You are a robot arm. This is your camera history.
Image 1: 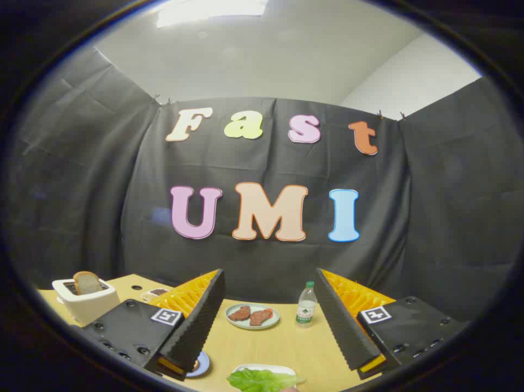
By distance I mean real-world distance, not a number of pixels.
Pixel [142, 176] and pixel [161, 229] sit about 423 mm from each other.
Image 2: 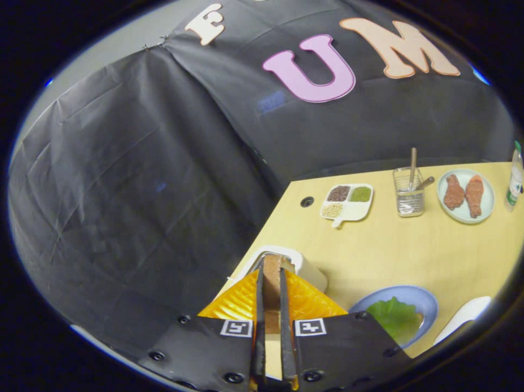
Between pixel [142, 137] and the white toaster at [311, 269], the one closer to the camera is the white toaster at [311, 269].
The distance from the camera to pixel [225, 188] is 807 mm.
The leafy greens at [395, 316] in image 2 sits 177 mm from the camera.
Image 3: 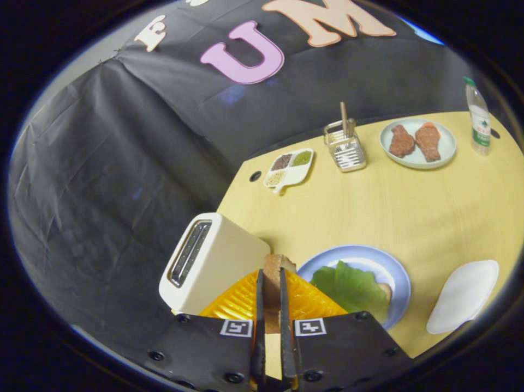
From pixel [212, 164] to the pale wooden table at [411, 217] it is 892 mm.
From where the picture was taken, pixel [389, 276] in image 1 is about 771 mm away.
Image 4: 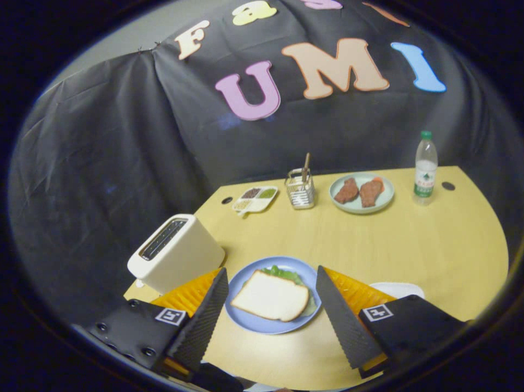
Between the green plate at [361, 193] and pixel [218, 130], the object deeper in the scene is pixel [218, 130].
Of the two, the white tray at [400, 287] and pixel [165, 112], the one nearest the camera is the white tray at [400, 287].
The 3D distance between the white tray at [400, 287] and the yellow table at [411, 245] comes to 135 mm.
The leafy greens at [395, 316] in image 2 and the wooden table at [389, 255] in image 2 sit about 175 mm from each other.
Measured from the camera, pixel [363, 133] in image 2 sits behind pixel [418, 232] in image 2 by 273 mm.
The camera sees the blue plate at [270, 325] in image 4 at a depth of 253 mm.
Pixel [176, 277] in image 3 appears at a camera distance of 250 mm.
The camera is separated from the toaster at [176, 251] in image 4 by 337 mm.
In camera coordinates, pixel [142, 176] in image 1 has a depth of 973 mm.
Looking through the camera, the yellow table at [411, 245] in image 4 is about 287 mm away.
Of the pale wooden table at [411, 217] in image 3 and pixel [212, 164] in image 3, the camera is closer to the pale wooden table at [411, 217] in image 3.
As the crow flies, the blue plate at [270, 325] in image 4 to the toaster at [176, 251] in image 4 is 258 mm.
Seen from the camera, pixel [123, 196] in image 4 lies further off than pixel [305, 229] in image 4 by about 194 mm.
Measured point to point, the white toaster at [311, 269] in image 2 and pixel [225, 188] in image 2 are 611 mm apart.
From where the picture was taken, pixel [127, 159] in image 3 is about 612 mm away.
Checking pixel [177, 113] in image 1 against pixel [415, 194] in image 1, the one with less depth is pixel [415, 194] in image 1.
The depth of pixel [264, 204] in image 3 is 526 mm.
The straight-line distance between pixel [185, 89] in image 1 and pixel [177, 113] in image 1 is 996 mm.
